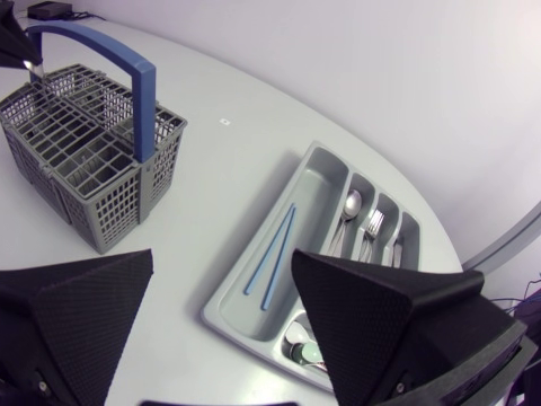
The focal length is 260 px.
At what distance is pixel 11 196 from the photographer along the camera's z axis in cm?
21.6

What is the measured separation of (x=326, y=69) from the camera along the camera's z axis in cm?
59.8

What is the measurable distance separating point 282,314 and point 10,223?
36.6 centimetres

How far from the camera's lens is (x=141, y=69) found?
0.474 feet

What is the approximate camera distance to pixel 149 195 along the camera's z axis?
0.875ft

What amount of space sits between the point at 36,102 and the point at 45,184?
0.104 meters

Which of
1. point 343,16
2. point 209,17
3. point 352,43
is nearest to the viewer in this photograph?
point 343,16

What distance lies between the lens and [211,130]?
0.451 meters

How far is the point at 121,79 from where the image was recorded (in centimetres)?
44.3

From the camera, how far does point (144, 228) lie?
293 millimetres

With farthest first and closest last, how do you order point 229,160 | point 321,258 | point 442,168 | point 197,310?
point 442,168, point 229,160, point 197,310, point 321,258

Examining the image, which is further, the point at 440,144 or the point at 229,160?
the point at 440,144

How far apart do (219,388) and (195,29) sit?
828 millimetres

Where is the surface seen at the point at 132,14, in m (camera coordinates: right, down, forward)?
(-0.437, -0.644, 0.597)

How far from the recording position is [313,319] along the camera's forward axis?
0.297 ft

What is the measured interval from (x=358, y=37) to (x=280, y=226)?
1.644ft

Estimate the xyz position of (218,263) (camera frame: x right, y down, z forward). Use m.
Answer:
(-0.064, 0.076, 0.310)

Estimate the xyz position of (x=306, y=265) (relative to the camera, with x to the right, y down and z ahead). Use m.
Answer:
(0.014, 0.024, 0.099)

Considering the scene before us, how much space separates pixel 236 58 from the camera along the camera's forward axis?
64.5 cm

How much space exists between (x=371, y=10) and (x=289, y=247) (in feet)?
1.861

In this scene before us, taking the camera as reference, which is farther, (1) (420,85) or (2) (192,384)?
(1) (420,85)

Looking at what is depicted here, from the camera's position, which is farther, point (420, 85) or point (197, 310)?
point (420, 85)

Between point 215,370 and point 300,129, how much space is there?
50.8 cm
